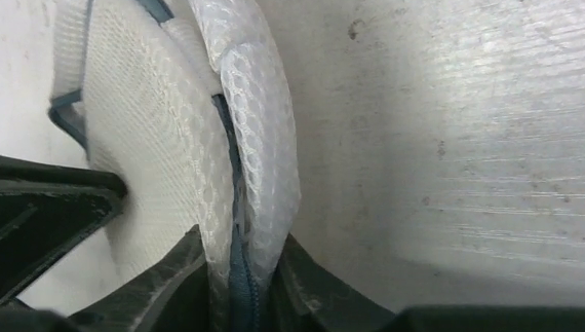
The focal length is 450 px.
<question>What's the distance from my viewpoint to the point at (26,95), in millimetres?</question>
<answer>Around 376 mm.</answer>
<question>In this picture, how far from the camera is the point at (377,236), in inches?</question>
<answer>I'd say 5.5 in.</answer>
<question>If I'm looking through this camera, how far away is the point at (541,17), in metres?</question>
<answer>Around 0.107 m.</answer>
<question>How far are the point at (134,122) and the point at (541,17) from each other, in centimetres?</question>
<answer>Just about 14.2 cm.</answer>
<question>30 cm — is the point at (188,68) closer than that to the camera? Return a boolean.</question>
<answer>True</answer>
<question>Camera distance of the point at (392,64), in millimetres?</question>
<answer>133 mm from the camera.</answer>
